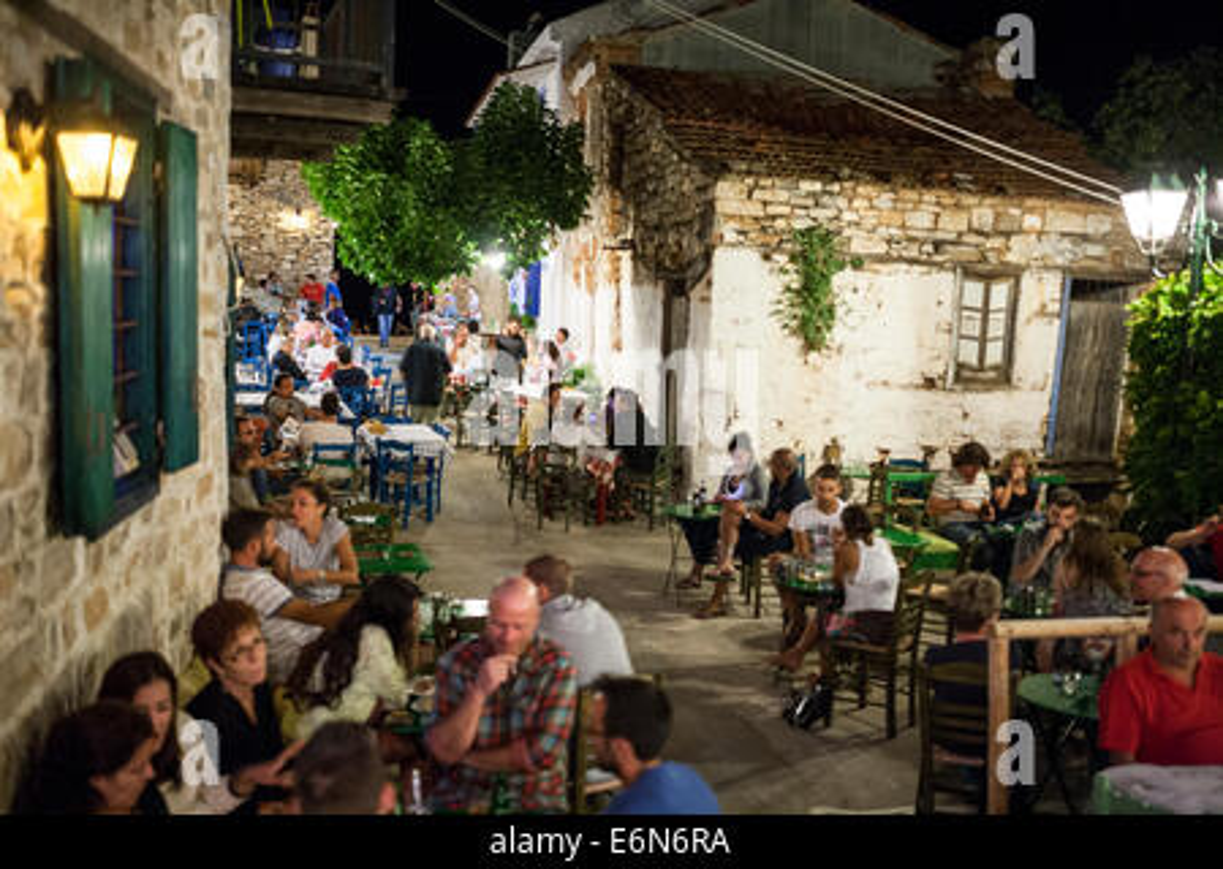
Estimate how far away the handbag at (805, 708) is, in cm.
616.8
